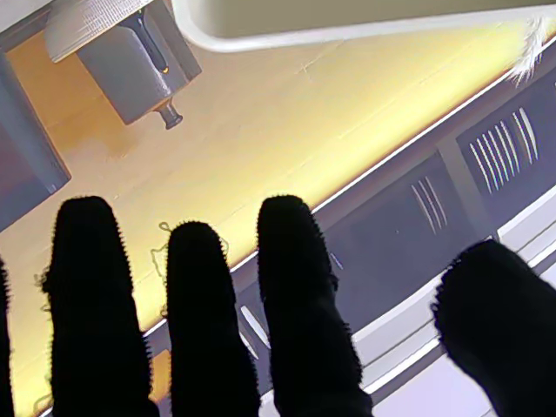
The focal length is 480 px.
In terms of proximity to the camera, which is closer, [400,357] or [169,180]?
[169,180]

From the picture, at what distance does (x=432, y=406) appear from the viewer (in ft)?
2.146

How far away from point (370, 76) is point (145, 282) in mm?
372

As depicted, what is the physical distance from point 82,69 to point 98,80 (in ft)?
0.062

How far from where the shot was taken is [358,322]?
66.8 cm

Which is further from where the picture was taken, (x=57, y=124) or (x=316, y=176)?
(x=316, y=176)

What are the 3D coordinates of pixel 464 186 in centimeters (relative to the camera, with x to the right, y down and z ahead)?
(26.2, -3.0, 70.7)

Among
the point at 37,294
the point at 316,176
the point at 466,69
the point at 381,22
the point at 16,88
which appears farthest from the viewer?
the point at 466,69

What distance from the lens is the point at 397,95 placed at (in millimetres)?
634

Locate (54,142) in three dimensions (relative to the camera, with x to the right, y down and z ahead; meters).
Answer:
(-0.231, -0.068, 0.474)

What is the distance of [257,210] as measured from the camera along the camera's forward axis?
0.587m

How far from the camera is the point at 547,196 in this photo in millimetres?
774

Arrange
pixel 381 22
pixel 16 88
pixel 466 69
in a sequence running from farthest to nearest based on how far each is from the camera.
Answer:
1. pixel 466 69
2. pixel 16 88
3. pixel 381 22

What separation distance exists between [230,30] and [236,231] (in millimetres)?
277

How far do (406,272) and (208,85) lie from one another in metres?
0.381

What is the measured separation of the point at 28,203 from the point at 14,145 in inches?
2.36

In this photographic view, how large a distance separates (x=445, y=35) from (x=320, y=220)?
287mm

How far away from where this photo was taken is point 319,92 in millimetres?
587

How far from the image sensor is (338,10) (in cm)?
36.9

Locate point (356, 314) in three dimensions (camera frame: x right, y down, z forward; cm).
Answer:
(10.6, 14.8, 66.7)

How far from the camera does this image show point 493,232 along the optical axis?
0.744 meters

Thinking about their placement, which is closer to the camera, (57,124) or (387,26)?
(387,26)

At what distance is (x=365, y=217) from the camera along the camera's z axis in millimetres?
650
